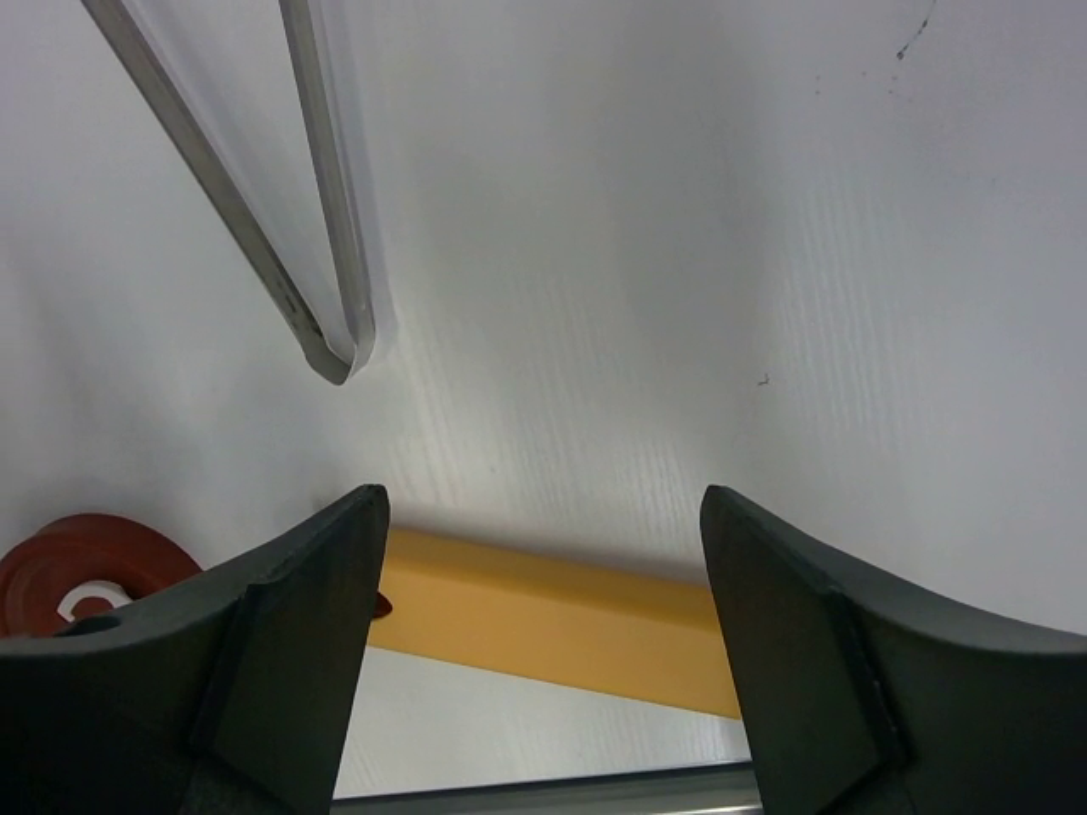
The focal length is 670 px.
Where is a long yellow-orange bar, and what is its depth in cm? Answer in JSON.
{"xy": [481, 607], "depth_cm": 27.8}
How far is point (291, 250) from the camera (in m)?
0.267
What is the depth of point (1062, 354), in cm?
24.6
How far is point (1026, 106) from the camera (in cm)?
22.3
